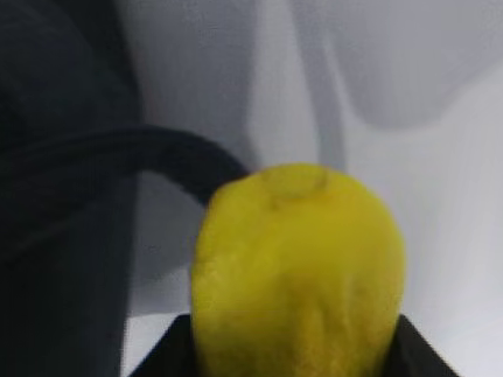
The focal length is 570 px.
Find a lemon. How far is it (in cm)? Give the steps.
Position in the image: (298, 271)
Edge pixels: (192, 314), (387, 348)
Size in pixels = √((387 − 192)² + (348 − 314)²) = 198 px
Actual size ≈ 3.6 cm
Depth = focal length × actual size ÷ size in pixels = 570 × 3.6 ÷ 198 = 10.4 cm
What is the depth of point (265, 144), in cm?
17.8
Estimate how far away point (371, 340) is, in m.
0.106
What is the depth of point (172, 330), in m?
0.108
